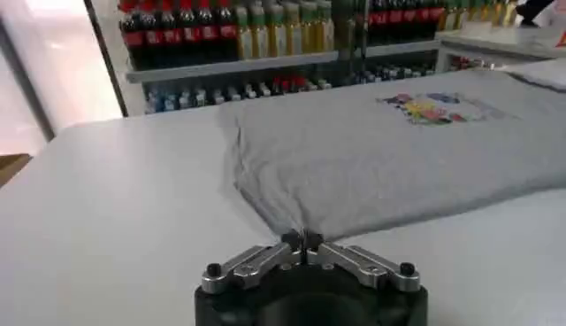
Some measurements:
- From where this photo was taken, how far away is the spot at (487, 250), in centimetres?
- Around 21.1 cm.
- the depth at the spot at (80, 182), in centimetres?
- Estimated at 32.1 cm.
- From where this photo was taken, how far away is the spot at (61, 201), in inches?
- I'd say 11.4 in.
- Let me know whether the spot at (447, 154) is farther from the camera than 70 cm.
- No
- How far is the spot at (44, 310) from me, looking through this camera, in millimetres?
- Estimated at 187 mm.
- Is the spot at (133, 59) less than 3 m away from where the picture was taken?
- Yes
